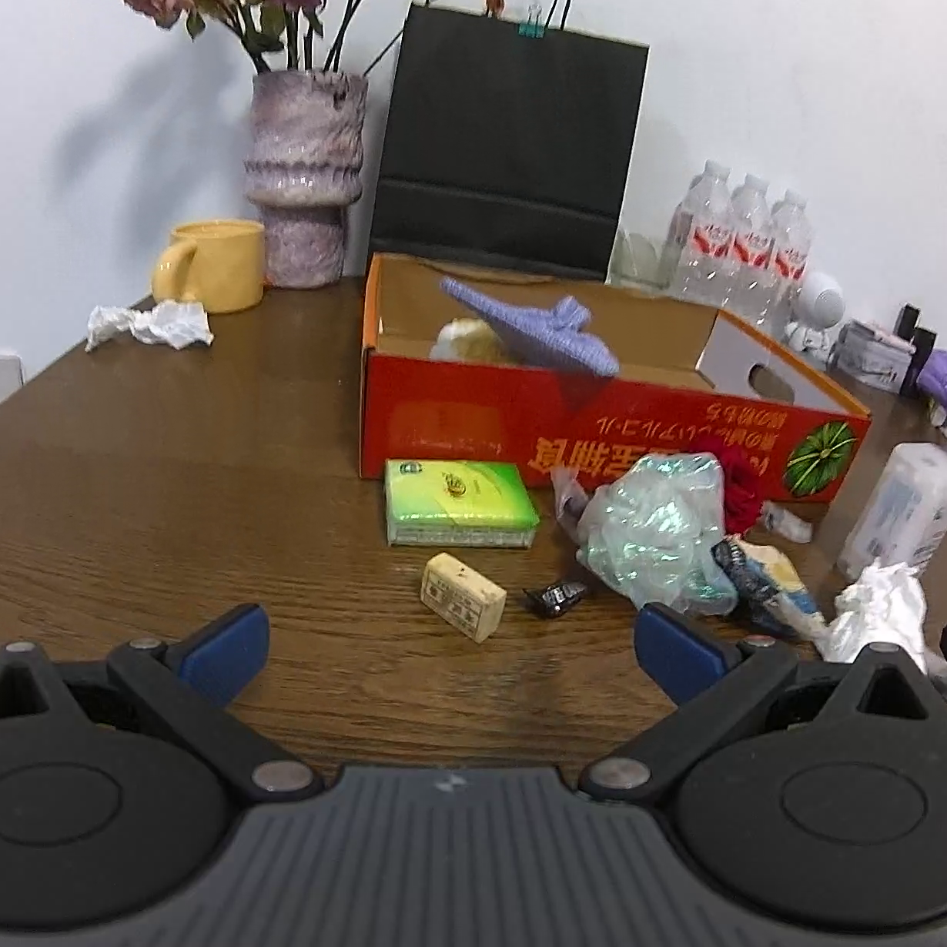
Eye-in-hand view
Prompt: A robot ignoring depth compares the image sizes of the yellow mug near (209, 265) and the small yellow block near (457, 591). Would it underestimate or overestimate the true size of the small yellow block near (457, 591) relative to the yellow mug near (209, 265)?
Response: Overestimate

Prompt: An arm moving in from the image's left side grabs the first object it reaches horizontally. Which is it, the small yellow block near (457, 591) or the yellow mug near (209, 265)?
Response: The yellow mug

